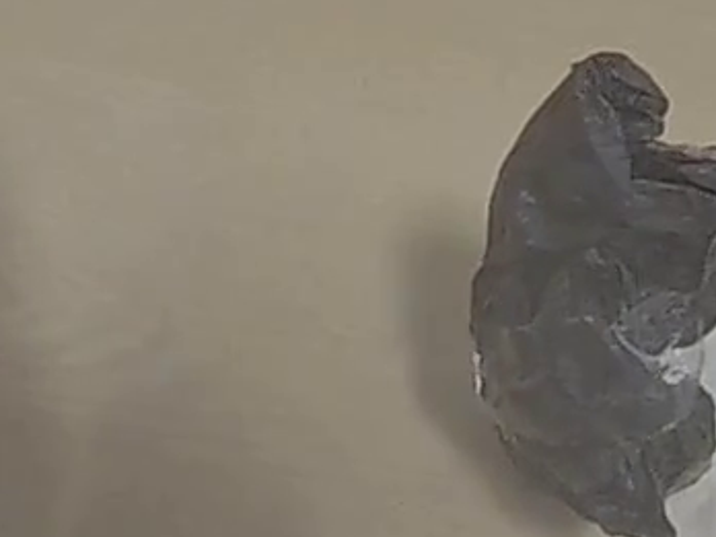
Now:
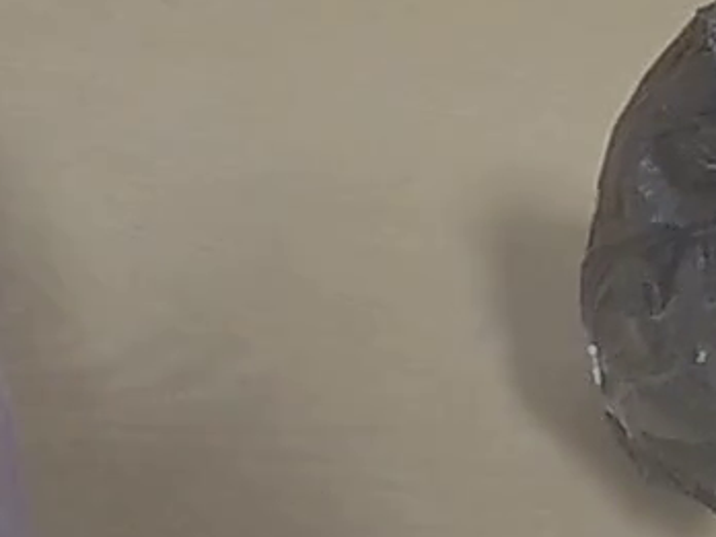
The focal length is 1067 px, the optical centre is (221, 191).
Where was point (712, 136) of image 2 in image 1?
[576, 173]
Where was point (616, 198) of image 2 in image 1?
[500, 224]
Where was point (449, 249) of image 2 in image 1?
[373, 266]
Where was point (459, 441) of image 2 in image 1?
[363, 436]
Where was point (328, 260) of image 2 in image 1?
[262, 265]
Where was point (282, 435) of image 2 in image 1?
[205, 417]
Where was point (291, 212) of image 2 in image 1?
[234, 220]
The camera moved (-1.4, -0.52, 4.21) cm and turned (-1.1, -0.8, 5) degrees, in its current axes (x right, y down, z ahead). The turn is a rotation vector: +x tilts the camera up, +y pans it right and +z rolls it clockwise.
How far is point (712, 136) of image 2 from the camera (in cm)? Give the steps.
In image 1: (576, 173)
Lens distortion: too large to triangulate
Depth ≈ 22.3 cm
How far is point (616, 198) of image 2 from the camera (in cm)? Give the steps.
In image 1: (500, 224)
Lens distortion: too large to triangulate
Depth ≈ 26.0 cm
